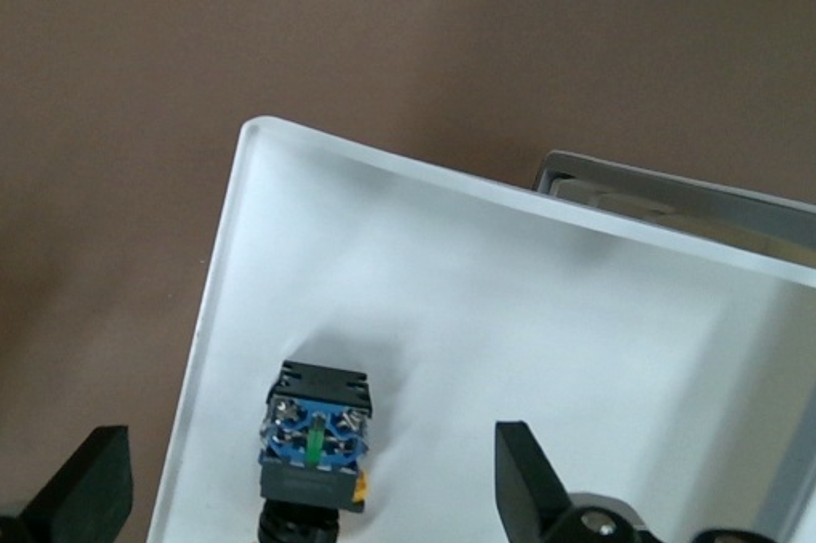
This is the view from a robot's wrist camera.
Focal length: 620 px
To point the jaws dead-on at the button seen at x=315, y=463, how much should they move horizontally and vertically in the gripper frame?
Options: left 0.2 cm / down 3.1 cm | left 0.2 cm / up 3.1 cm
left 0.2 cm / down 3.1 cm
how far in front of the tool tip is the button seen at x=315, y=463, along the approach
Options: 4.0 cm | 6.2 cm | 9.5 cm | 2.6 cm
4.0 cm
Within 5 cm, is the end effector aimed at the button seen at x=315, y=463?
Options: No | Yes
Yes
